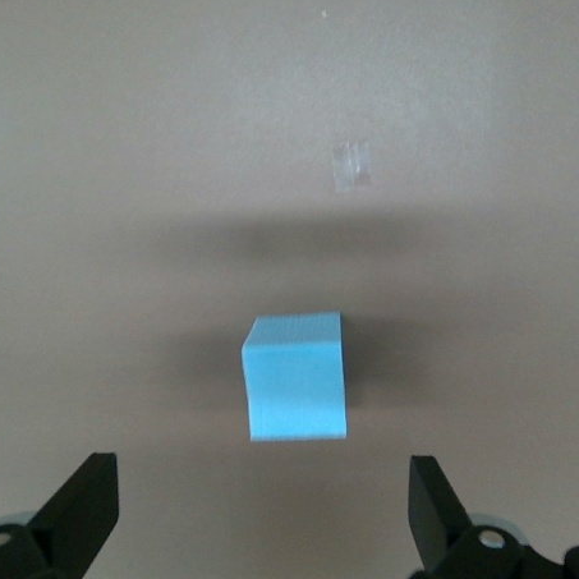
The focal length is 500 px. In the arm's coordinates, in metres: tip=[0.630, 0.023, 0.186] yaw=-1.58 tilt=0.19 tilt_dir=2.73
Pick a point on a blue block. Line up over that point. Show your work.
Blue block: at (290, 352)
Where the gripper would land: (301, 296)
Offset right in the image ≈ -0.003 m
Offset up in the image ≈ -0.016 m
Image right, in the arm's axes = (cos(yaw), sin(yaw)) = (cos(-1.58), sin(-1.58)) = (-0.009, -1.000)
Image up, in the arm's axes = (-sin(yaw), cos(yaw)) = (1.000, -0.009)
Move = offset right × image right + offset up × image up = -0.003 × (-0.009, -1.000) + (-0.016) × (1.000, -0.009) = (-0.016, 0.003) m
New position = tip + move = (0.630, 0.023) + (-0.016, 0.003) = (0.614, 0.026) m
Distance to move = √((-0.016)² + 0.003²) = 0.016 m
Lined up to begin with (within 0.02 m)? 0.016 < 0.02, so yes
